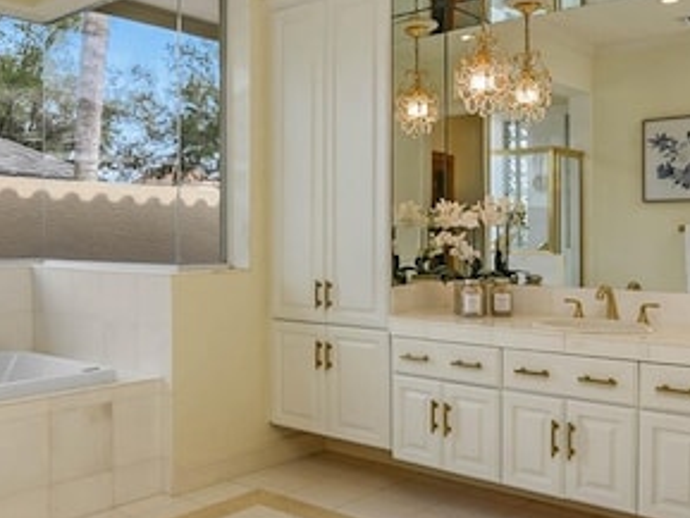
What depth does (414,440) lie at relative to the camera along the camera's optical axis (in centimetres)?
343

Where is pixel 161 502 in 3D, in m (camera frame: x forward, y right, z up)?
(3.45, -0.83, -1.09)

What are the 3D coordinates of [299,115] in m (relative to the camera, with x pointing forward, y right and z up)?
(3.82, -0.23, 0.73)

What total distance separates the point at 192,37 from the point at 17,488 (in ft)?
7.48

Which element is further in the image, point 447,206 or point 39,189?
point 39,189

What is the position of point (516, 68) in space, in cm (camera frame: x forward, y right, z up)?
(358, 81, 90)

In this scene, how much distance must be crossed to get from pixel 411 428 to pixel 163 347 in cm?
121

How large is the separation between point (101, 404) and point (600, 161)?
2.46m

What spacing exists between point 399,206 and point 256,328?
100cm

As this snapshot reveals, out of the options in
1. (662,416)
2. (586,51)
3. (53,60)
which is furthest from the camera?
(53,60)

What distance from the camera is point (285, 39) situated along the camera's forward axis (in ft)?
12.7

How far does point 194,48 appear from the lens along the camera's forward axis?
12.7ft

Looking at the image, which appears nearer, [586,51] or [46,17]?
[586,51]

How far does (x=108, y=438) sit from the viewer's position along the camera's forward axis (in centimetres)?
336

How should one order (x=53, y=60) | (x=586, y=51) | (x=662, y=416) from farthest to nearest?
(x=53, y=60), (x=586, y=51), (x=662, y=416)

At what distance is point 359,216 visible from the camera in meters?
3.64

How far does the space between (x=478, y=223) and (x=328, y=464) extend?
59.3 inches

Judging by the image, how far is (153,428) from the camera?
3.54 metres

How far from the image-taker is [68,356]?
4.16 meters

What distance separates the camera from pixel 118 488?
11.1 ft

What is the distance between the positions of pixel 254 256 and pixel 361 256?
0.64 m

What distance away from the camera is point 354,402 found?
12.0 ft

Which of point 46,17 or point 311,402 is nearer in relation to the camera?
point 311,402
